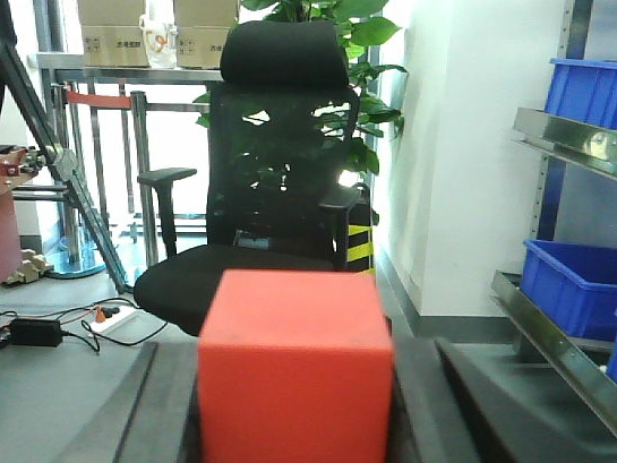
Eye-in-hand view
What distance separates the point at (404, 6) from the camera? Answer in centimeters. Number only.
233.6
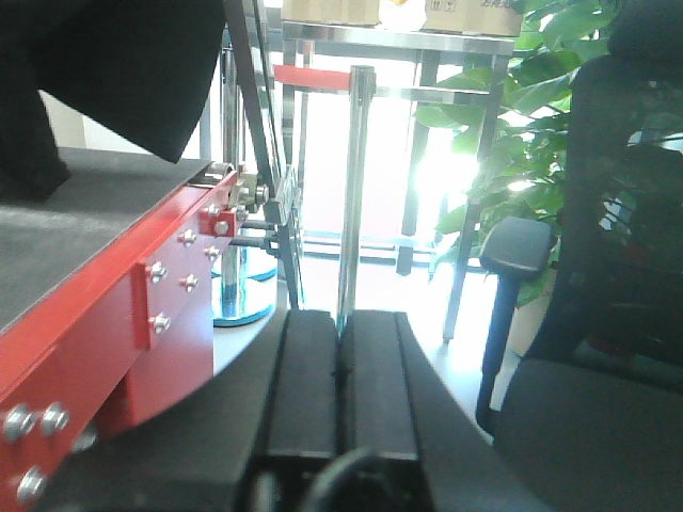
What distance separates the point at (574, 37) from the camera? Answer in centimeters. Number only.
123.6
